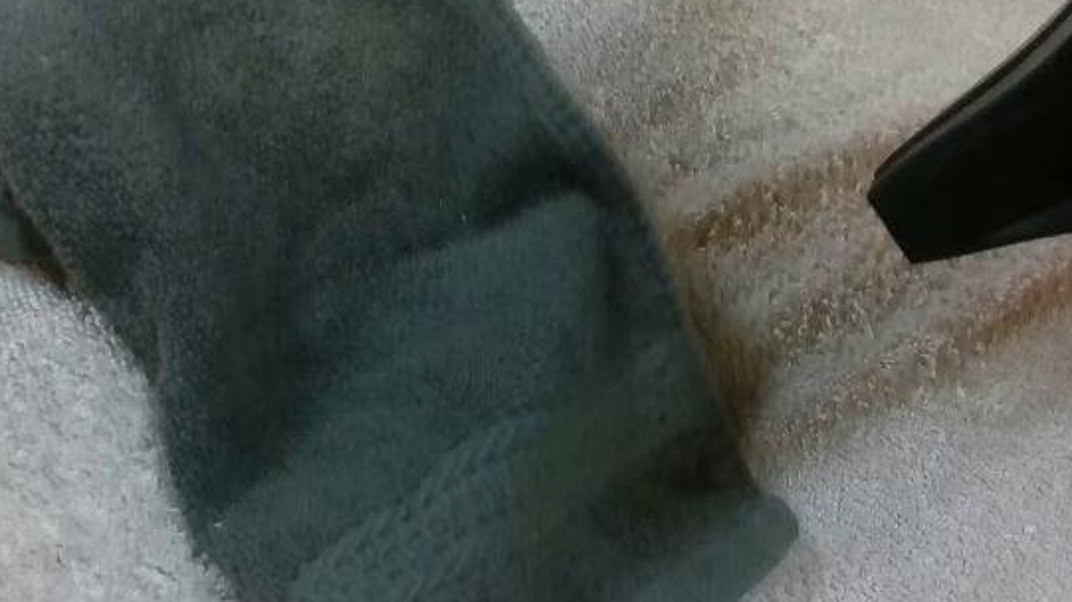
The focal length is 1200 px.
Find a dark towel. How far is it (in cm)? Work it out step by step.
Pixel: (306, 161)
Edge pixels: (171, 461), (613, 163)
Apparent size = sqrt((613 - 171)^2 + (461 - 163)^2) = 533 px
Actual size ≈ 14.3 cm
Distance from the camera = focal length * actual size / apparent size = 1200 * 14.3 / 533 = 32.2 cm
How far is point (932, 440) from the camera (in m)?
0.36
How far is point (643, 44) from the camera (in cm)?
38.8
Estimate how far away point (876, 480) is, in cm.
34.9
